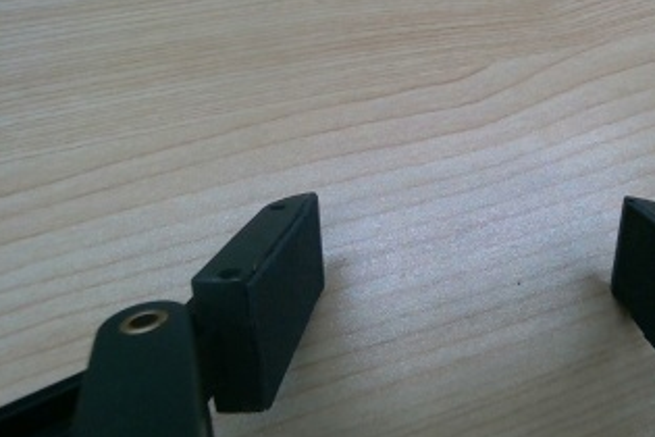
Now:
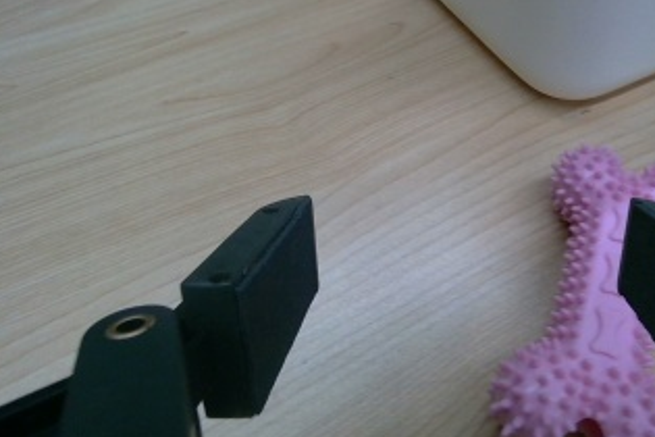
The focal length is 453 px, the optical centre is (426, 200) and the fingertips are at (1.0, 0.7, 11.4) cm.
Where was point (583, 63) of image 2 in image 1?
out of view
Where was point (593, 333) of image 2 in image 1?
out of view
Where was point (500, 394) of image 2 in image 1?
out of view
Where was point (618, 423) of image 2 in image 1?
out of view
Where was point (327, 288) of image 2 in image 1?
[547, 185]
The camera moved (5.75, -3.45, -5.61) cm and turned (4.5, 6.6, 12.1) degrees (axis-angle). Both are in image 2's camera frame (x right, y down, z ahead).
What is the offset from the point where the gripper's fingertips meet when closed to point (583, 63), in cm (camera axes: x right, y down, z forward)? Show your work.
In image 1: out of view, so can't triangulate
Estimated depth: about 20.4 cm
Right of the camera = (x - centre x) * depth / focal length = (583 - 426) * 20.4 / 453 = 7.1 cm
Down from the camera = (y - centre y) * depth / focal length = (63 - 200) * 20.4 / 453 = -6.2 cm
Offset = (right, down, depth) - fingertips = (7.1, -6.2, 20.4) - (1.0, 0.7, 11.4) = (6.1, -6.9, 9.0) cm
Between the fingers? no
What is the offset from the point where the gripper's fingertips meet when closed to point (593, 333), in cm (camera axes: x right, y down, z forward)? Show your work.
In image 1: out of view, so can't triangulate
Estimated depth: about 13.7 cm
Right of the camera = (x - centre x) * depth / focal length = (593 - 426) * 13.7 / 453 = 5.1 cm
Down from the camera = (y - centre y) * depth / focal length = (333 - 200) * 13.7 / 453 = 4.0 cm
Offset = (right, down, depth) - fingertips = (5.1, 4.0, 13.7) - (1.0, 0.7, 11.4) = (4.1, 3.3, 2.3) cm
Between the fingers? no
